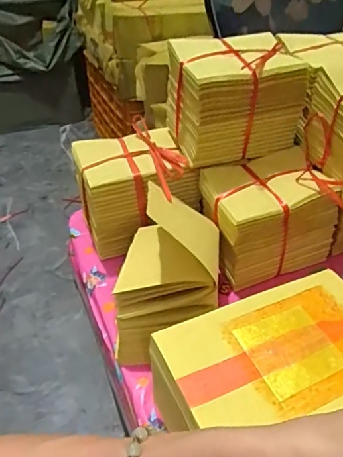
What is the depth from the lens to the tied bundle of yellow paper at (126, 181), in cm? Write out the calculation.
Opposite edges: (100, 138), (124, 254)
Real span across the line of sight ≈ 18.0 cm
Apparent span = √((124 - 100)² + (254 - 138)²) = 118 px
Focal length ≈ 470 px
Distance from the camera = focal length × real span / apparent span = 470 × 18.0 / 118 = 71.7 cm
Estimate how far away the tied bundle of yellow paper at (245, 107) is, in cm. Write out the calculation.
Opposite edges: (166, 100), (304, 100)
Real span across the line of sight ≈ 19.7 cm
Apparent span = 304 - 166 = 138 px
Distance from the camera = focal length × real span / apparent span = 470 × 19.7 / 138 = 67.1 cm
